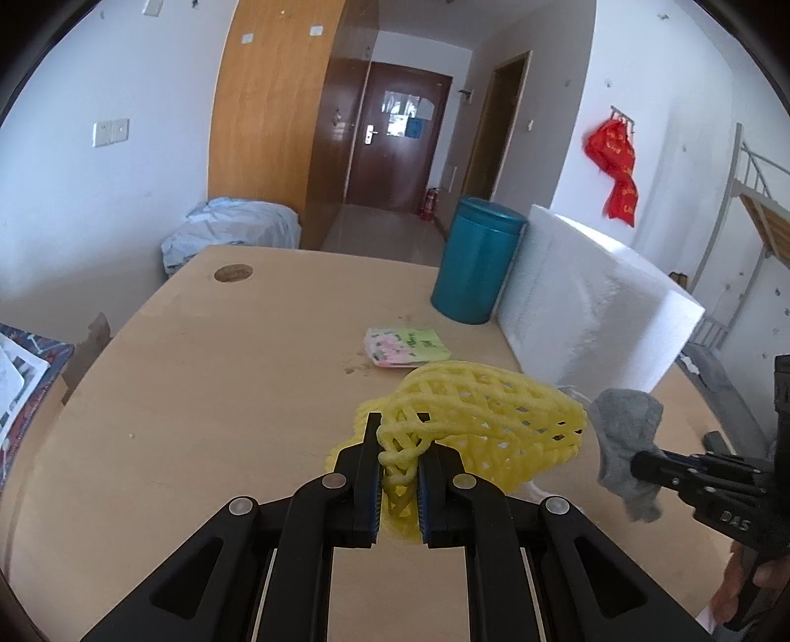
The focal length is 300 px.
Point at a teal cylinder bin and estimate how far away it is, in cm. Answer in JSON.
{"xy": [477, 261], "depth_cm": 32.7}
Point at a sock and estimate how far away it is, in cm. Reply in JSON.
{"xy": [625, 444], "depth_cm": 14.9}
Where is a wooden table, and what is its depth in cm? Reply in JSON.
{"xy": [222, 395], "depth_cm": 21.4}
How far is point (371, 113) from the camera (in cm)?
288.7
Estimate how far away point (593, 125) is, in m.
1.021
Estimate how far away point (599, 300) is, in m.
0.199
